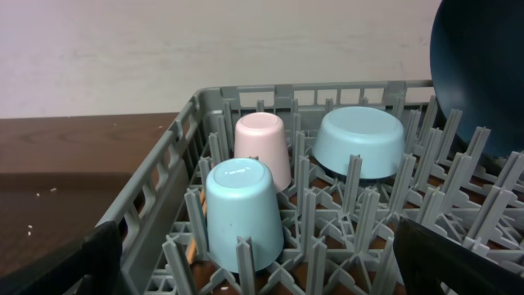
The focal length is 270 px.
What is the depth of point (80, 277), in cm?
7.3
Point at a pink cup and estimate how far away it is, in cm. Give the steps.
Pixel: (260, 142)
Opposite edges: (234, 156), (286, 149)
Span in the image = √((286 − 234)² + (156 − 149)²) = 52 px
Actual span ≈ 6.2 cm
Distance = focal length × actual span ÷ span in the image = 270 × 6.2 ÷ 52 = 32.2 cm
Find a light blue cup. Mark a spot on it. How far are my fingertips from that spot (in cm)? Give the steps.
Where the fingertips would meet: at (258, 243), depth ≈ 9.5 cm
Light blue cup: at (241, 196), depth ≈ 20.7 cm
Forward = object depth − fingertip depth = 20.7 − 9.5 = 11.2 cm
Right of the fingertips ≈ -1.4 cm
Down from the fingertips ≈ 0.4 cm
Distance = √(forward² + right² + down²) = √(11.2² + (-1.4)² + 0.4²) = 11.3 cm
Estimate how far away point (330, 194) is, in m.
0.341
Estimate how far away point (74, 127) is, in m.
0.589
